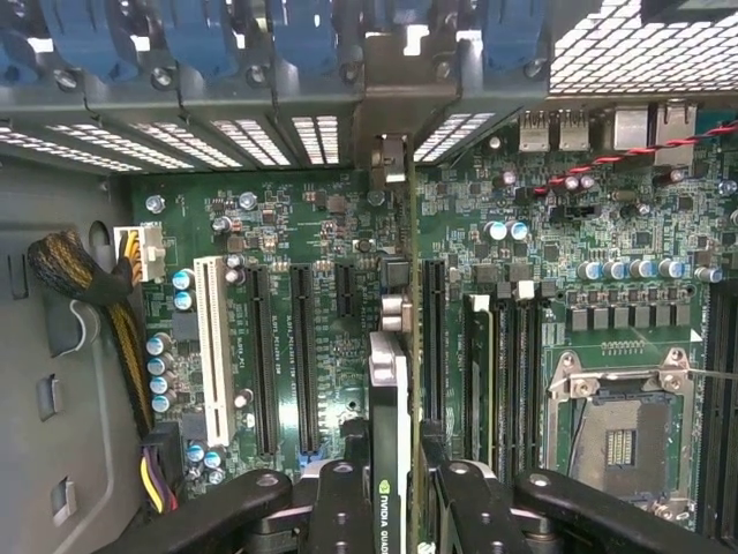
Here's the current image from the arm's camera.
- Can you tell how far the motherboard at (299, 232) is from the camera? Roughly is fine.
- 21 cm
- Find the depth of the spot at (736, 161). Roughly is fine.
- 22 cm
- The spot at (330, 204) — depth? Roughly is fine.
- 21 cm
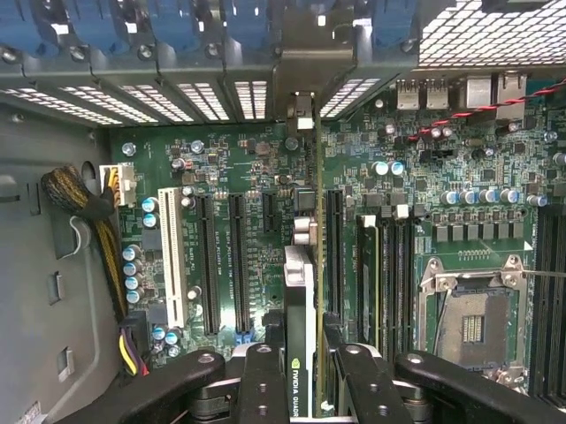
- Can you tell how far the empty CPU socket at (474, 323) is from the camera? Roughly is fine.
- 24 cm
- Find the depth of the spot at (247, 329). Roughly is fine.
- 23 cm
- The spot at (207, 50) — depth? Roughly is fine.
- 11 cm
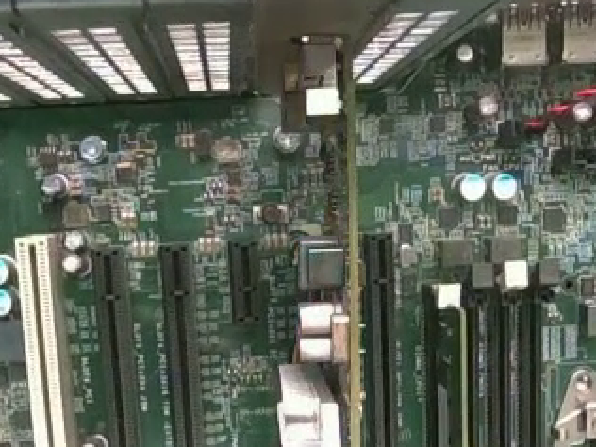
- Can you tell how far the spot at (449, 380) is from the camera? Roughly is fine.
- 23 cm
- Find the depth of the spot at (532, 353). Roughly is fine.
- 24 cm
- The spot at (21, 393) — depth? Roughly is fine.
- 22 cm
